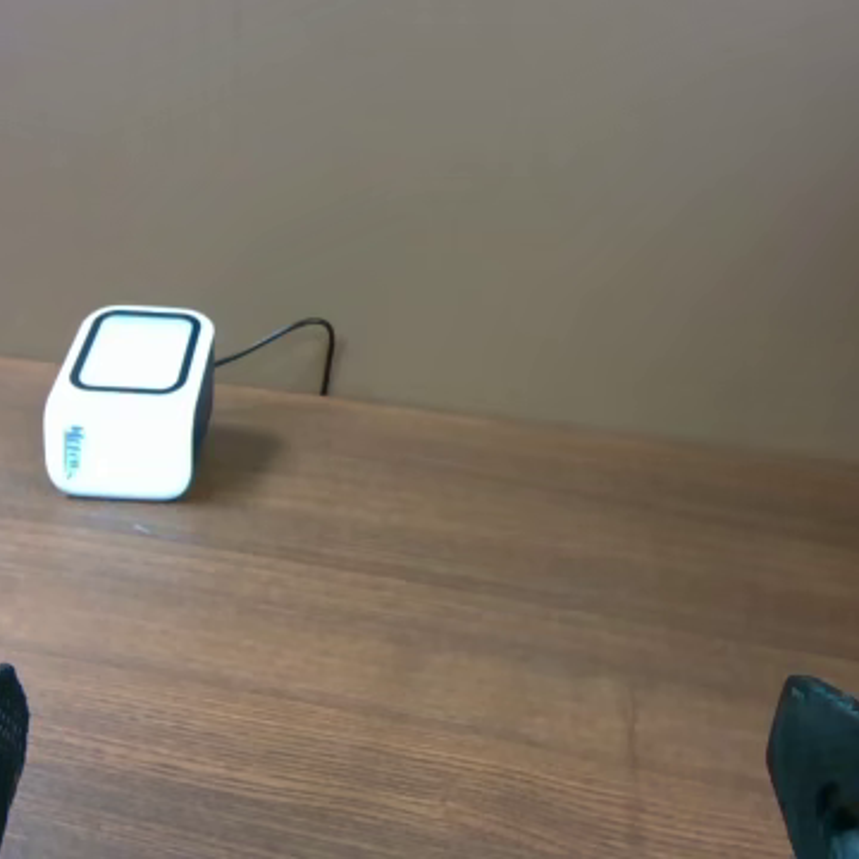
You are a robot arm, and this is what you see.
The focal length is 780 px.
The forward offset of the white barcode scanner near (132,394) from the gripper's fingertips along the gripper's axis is 36.4 centimeters.
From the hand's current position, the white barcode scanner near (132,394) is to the left.
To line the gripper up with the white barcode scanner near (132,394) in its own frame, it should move 16.5 centimeters to the left and 10.6 centimeters down.
